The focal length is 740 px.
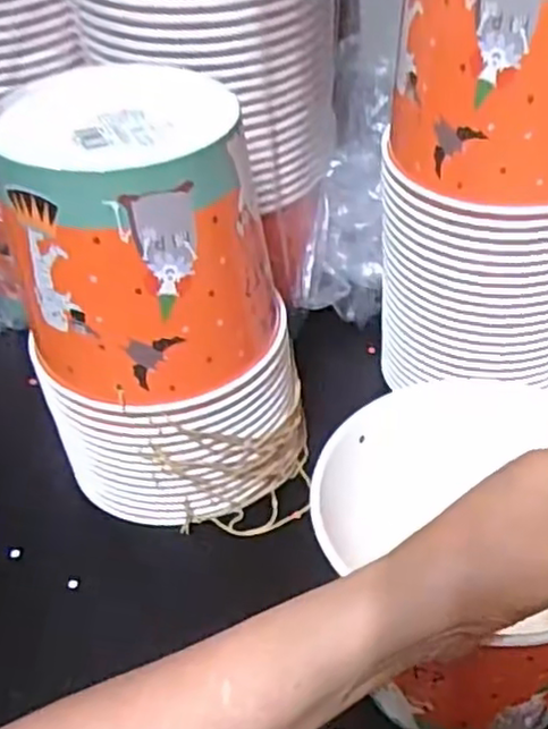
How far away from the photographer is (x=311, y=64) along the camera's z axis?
543 millimetres

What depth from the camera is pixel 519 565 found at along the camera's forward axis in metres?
0.244

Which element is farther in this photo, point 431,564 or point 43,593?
point 43,593

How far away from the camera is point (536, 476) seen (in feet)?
0.889

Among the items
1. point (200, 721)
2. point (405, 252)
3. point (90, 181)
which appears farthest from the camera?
point (405, 252)

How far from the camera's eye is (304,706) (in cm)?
23.8

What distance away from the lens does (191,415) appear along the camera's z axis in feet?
1.469

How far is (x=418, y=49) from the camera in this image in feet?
1.440

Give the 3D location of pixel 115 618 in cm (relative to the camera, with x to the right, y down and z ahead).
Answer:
(-10.4, 16.7, 48.0)

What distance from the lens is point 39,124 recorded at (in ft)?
1.433

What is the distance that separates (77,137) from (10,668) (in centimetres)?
31.3

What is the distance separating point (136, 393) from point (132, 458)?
5.8 centimetres

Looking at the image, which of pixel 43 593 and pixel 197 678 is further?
pixel 43 593

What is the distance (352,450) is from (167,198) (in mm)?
156

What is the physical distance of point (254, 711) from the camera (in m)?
0.232

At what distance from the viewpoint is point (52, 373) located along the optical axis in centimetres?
46.2

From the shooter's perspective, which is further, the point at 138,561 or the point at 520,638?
the point at 138,561

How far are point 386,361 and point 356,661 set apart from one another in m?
0.393

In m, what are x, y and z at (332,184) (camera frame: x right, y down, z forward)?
(0.047, -0.136, 0.596)

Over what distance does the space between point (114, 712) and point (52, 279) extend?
239mm

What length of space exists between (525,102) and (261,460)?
10.47 inches

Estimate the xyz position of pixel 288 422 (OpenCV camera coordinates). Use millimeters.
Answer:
(11, 41, 520)

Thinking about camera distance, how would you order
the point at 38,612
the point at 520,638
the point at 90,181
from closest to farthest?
the point at 520,638
the point at 90,181
the point at 38,612
